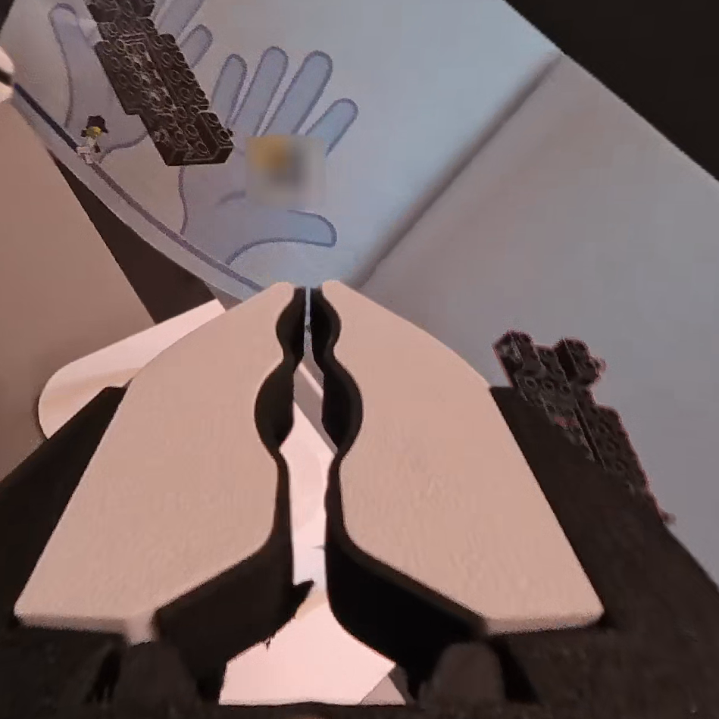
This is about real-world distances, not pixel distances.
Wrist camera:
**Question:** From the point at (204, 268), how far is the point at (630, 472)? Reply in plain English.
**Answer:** I get 12.7 cm.

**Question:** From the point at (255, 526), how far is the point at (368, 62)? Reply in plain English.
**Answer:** I get 12.7 cm.

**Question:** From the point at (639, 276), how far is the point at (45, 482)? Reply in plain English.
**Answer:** I get 12.8 cm.

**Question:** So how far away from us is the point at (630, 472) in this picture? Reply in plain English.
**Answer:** The camera is 15.4 cm from the point at (630, 472).

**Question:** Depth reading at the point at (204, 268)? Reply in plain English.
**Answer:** Approximately 18.0 cm.

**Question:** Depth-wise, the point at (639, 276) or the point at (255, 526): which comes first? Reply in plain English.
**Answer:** The point at (255, 526) is closest.

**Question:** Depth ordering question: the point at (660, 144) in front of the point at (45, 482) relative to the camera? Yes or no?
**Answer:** No.

